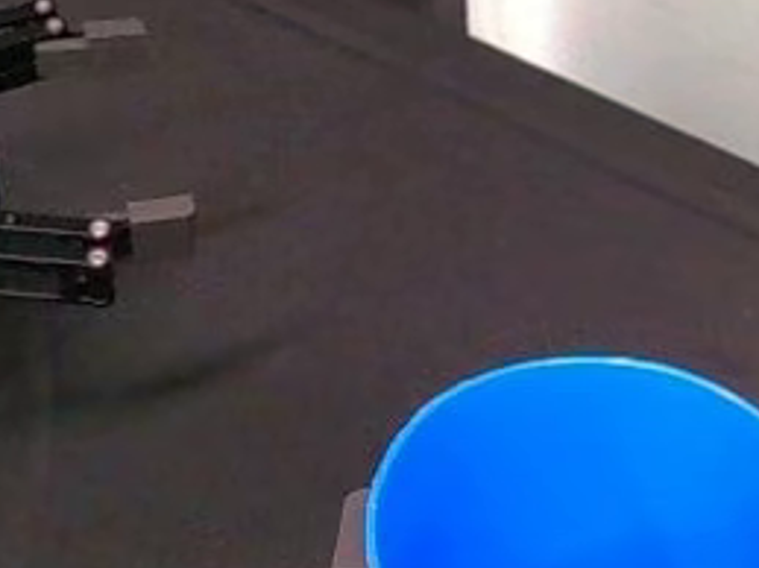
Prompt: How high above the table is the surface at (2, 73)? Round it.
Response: Its height is 11 cm.

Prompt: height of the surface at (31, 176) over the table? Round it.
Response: It's 0 cm up.

